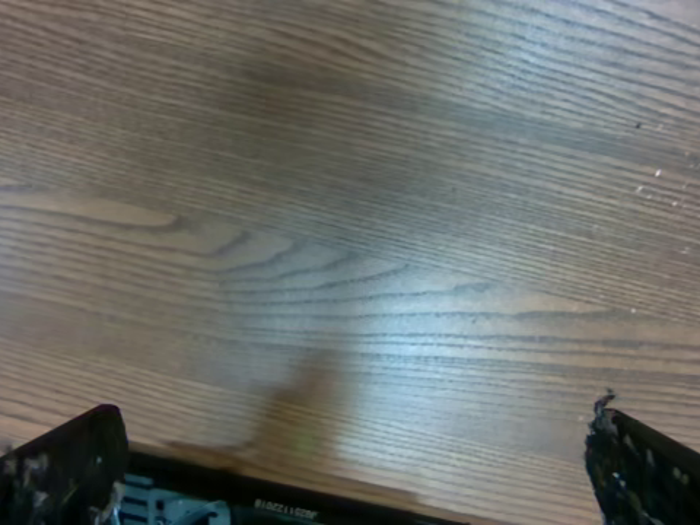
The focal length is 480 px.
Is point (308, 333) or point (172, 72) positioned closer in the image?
point (172, 72)

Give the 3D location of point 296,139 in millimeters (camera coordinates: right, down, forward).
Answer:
(-27, -63, 245)

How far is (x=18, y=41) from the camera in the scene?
0.24m

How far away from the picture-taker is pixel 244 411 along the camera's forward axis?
33.4cm

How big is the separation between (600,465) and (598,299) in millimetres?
197

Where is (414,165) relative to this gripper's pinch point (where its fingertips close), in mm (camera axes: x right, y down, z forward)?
(32, -84, 148)

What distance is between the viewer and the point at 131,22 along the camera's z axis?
0.755 ft

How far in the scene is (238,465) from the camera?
0.36 metres

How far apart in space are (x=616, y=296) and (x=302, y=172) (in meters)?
0.19

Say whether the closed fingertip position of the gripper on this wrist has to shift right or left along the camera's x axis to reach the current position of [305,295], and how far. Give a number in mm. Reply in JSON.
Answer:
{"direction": "left", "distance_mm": 28}

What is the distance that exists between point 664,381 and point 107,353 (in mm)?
360

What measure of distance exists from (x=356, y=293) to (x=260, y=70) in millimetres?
132

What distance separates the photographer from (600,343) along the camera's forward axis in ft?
0.90

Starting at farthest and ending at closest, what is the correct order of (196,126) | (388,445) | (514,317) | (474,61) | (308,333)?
(388,445) > (308,333) > (514,317) > (196,126) > (474,61)

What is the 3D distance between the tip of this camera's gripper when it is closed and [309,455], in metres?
0.27

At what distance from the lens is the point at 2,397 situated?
35.8 cm

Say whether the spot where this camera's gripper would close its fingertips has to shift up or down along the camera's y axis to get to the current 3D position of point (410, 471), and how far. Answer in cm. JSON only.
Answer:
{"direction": "down", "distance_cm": 11.8}

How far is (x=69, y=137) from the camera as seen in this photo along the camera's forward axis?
26.0 cm

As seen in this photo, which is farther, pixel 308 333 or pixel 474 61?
pixel 308 333

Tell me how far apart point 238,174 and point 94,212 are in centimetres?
9.3

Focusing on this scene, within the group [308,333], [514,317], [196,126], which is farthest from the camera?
[308,333]

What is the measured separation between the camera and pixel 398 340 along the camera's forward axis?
292 millimetres

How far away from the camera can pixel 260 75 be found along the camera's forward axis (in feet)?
0.77

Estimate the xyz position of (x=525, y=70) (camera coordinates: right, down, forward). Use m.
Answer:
(0.082, -0.089, 0.218)

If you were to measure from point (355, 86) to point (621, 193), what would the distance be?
145 mm

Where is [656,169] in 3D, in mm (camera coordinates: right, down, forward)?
(152, -46, 229)

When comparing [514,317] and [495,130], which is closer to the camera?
[495,130]
